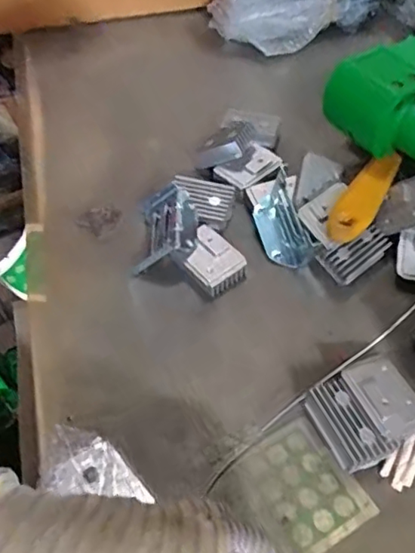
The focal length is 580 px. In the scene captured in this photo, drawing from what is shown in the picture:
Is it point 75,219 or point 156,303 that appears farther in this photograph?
point 75,219

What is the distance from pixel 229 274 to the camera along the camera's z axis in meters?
0.367

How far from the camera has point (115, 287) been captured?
376 millimetres

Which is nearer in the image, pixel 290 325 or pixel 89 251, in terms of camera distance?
pixel 290 325

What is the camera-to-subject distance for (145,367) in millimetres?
344

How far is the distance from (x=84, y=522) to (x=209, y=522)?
0.050m

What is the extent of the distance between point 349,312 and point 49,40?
0.390 metres

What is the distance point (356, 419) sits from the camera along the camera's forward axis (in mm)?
302

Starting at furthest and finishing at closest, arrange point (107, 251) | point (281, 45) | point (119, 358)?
point (281, 45) > point (107, 251) > point (119, 358)

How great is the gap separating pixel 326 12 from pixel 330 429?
417mm

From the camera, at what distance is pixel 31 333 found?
1.185 ft

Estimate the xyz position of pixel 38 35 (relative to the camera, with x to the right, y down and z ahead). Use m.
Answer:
(-0.162, -0.231, 0.549)

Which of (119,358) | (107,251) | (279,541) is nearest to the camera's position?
(279,541)

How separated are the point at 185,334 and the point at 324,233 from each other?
10.7cm

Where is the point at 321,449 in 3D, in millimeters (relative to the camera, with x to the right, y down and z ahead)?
(61, 92, 309)

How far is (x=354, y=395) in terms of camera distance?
1.015 feet

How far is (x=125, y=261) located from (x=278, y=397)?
0.135m

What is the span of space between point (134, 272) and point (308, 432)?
148 mm

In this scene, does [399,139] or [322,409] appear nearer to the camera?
[322,409]

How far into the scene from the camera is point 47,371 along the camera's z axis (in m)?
0.344

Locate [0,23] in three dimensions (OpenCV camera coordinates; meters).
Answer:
(-0.195, -0.238, 0.538)

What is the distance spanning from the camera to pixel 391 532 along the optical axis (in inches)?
11.21

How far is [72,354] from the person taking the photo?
0.350 m
